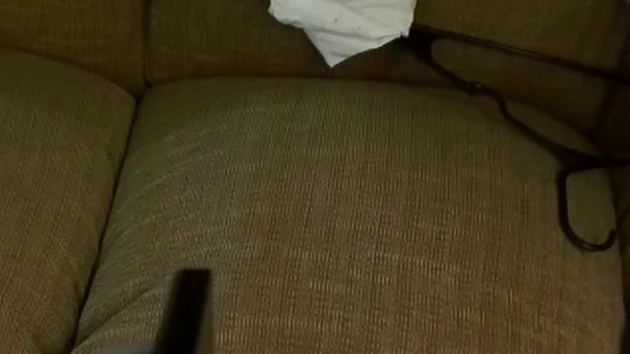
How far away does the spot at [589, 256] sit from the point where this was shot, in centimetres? About 73.3 cm.
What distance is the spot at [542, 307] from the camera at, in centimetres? About 65.5 cm.
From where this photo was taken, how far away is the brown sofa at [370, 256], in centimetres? About 65.7 cm.
